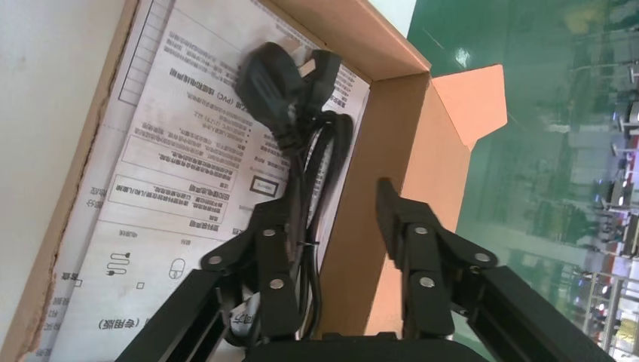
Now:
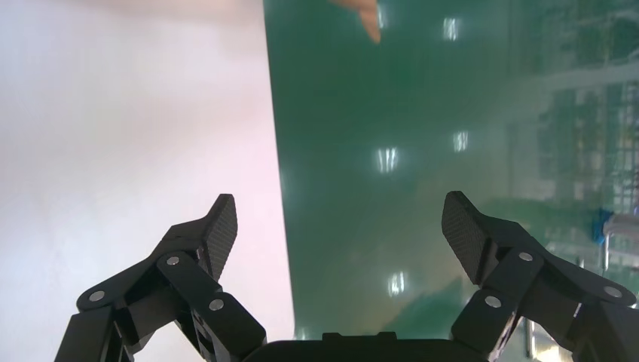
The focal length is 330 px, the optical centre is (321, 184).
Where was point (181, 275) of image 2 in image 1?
on the gripper
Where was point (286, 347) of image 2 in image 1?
on the gripper
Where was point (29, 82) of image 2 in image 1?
out of view
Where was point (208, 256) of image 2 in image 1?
on the gripper
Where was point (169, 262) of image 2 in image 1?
on the gripper
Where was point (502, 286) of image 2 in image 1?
on the gripper
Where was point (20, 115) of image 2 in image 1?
out of view
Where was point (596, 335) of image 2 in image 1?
on the gripper
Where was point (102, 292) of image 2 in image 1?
on the gripper
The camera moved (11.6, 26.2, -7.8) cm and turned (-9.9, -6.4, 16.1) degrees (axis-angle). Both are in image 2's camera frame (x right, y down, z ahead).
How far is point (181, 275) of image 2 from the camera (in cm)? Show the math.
Same point in image 1: it moves with the camera, so can't triangulate
Depth: about 9.1 cm
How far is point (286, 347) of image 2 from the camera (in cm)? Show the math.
Same point in image 1: it moves with the camera, so can't triangulate
Depth: about 6.7 cm
